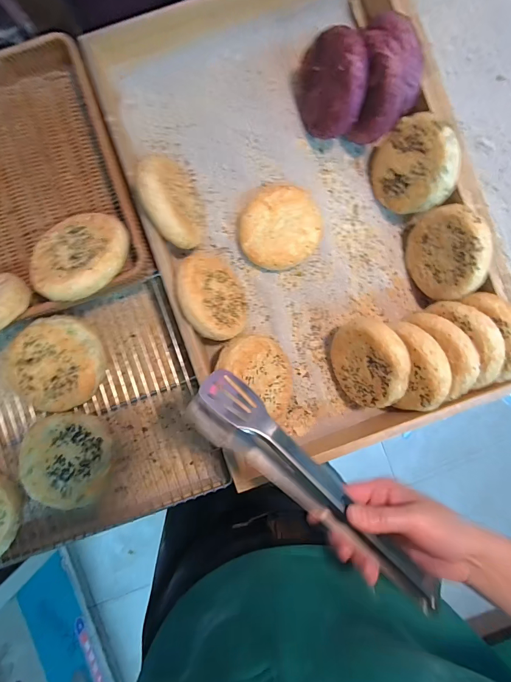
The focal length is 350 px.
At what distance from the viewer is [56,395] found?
440mm

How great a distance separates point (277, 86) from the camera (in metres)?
0.52

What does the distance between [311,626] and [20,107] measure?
658 mm

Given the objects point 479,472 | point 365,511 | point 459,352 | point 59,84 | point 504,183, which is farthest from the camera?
point 479,472

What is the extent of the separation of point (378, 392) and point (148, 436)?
33.1 centimetres

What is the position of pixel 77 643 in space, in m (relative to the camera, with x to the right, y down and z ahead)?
(-0.569, 0.967, 1.125)

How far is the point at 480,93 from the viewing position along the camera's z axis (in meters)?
0.54

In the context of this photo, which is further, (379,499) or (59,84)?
(59,84)

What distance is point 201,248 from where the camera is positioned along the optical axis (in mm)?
517

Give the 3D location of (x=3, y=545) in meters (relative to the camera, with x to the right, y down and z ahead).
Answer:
(-0.316, 0.256, 0.442)

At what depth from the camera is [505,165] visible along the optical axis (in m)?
0.53

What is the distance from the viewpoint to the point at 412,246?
50.1 centimetres

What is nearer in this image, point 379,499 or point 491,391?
point 379,499

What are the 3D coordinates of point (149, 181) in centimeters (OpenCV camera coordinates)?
(-12.3, -18.6, 41.1)

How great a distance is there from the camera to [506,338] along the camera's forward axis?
1.365 ft

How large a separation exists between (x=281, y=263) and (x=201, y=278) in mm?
124

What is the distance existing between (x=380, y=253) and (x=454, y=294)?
12.3 centimetres

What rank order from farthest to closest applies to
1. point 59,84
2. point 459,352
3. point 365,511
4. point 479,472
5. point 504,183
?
1. point 479,472
2. point 504,183
3. point 59,84
4. point 459,352
5. point 365,511

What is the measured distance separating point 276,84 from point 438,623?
67.0cm

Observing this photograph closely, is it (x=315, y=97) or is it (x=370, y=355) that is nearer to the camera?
(x=370, y=355)

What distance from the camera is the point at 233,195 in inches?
20.57

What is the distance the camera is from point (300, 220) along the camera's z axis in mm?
490

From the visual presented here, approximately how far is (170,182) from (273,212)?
0.14 metres
